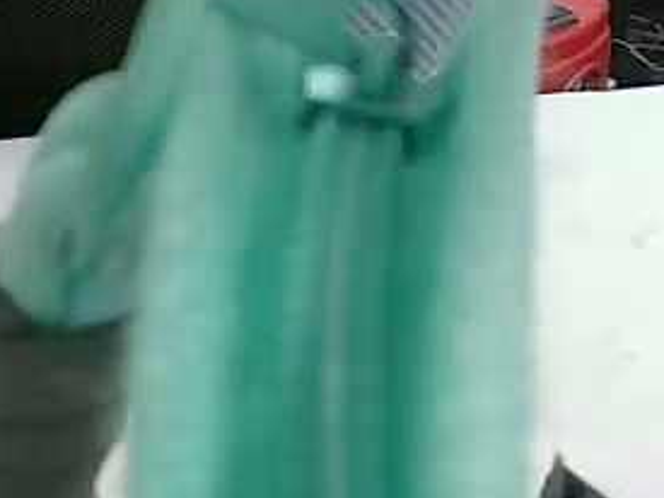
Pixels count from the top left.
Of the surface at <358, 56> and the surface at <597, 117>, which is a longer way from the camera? The surface at <597, 117>
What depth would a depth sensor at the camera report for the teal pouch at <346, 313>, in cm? About 11.8 cm
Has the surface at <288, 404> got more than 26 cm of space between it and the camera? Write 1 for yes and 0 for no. 0
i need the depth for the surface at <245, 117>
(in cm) About 12.2 cm
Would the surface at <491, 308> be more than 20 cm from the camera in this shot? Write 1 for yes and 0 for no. 0
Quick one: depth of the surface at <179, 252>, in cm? About 11.7 cm
